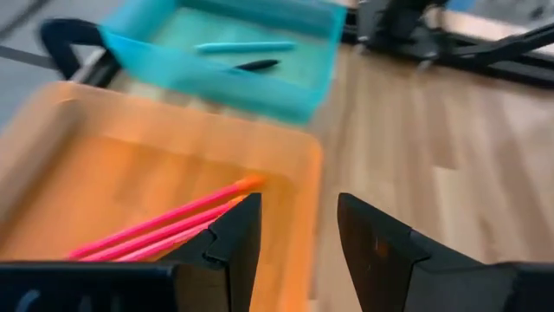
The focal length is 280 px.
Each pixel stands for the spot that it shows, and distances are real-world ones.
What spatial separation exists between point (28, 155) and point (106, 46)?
6.30 inches

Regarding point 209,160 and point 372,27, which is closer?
point 209,160

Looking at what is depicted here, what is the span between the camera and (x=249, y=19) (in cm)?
43.2

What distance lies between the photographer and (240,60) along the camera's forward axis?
0.386 meters

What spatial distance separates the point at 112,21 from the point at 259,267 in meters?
0.301

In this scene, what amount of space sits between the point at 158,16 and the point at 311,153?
29.7 cm

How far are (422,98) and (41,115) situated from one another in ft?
1.469

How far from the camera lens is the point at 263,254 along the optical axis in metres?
0.258

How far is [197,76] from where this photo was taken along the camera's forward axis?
0.313 metres

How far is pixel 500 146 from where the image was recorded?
370mm

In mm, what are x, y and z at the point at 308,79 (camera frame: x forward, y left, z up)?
(387, -41, 109)

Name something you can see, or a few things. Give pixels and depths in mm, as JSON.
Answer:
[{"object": "teal bin", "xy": [247, 52], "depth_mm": 397}]

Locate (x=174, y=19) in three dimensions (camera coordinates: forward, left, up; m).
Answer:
(0.410, 0.154, 0.205)

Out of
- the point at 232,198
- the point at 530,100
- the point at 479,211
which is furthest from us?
the point at 530,100

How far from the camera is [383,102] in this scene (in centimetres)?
38.4

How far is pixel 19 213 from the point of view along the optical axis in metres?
0.243

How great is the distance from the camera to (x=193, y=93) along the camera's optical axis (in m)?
0.339

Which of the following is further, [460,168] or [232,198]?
[460,168]
